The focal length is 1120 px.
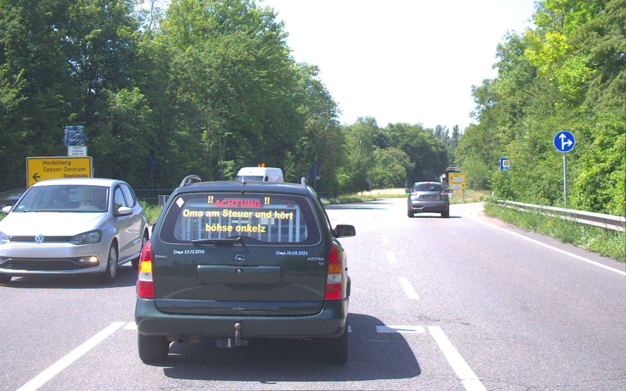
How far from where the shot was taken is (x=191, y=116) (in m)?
70.8

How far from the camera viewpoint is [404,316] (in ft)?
39.9

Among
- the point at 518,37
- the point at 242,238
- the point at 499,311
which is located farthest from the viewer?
the point at 518,37

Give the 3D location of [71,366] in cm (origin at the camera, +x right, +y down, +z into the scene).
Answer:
(-187, 136, 874)

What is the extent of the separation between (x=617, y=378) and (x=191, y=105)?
212ft

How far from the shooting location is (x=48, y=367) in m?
8.74

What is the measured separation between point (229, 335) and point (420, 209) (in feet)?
130

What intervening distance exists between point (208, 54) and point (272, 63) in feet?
19.9

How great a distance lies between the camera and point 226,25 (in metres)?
75.0

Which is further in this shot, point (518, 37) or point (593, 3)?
point (518, 37)

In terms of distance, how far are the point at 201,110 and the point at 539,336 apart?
62071 millimetres

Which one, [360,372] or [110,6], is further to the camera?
[110,6]

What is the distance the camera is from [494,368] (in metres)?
8.91

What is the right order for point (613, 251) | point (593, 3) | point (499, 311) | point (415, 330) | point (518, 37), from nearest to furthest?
point (415, 330)
point (499, 311)
point (613, 251)
point (593, 3)
point (518, 37)

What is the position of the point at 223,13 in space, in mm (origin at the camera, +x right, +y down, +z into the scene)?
(-6080, -12309, 77672)

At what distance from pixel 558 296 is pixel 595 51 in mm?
31875

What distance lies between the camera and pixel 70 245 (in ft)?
50.2

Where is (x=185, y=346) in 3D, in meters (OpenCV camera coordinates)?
(-0.94, 1.15, 8.30)

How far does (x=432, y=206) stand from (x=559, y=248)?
2261 cm

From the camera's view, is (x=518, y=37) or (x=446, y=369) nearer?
(x=446, y=369)

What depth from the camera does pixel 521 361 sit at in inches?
361

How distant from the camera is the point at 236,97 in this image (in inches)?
3013

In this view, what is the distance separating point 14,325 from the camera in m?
11.1
